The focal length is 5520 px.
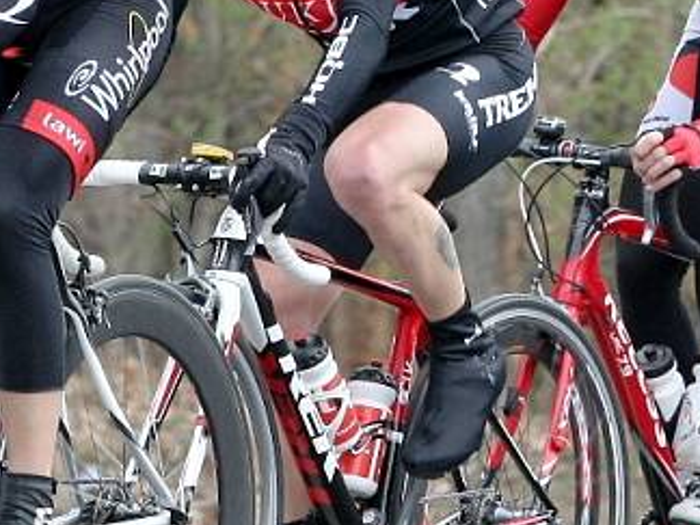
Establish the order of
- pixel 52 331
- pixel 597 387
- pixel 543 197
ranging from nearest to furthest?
pixel 52 331 → pixel 597 387 → pixel 543 197

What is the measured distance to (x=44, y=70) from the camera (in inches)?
462

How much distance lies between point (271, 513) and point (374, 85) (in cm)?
134

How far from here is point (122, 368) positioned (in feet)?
40.2

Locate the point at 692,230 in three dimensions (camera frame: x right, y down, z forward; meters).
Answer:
(0.91, -0.09, 14.68)

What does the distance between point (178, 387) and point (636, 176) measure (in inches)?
84.4

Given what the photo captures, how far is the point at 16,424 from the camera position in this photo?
37.7 ft

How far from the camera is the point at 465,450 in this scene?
13.2 metres

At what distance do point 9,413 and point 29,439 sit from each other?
0.07 metres

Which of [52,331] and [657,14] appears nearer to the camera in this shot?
[52,331]

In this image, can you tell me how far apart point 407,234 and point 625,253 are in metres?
2.33

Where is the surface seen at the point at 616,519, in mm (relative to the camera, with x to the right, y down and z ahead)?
(696, 670, 14450)

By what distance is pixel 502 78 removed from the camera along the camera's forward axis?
526 inches

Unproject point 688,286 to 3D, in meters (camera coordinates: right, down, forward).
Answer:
(1.94, 0.14, 31.72)

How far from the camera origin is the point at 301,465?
505 inches

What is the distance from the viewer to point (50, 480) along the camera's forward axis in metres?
11.6

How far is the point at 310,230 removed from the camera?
13241 mm

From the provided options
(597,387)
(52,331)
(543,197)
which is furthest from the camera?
(543,197)

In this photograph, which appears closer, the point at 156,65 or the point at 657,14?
the point at 156,65

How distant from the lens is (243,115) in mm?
28768

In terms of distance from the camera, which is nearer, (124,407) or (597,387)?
(124,407)

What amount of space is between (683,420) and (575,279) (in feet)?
2.59

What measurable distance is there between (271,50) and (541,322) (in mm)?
14291
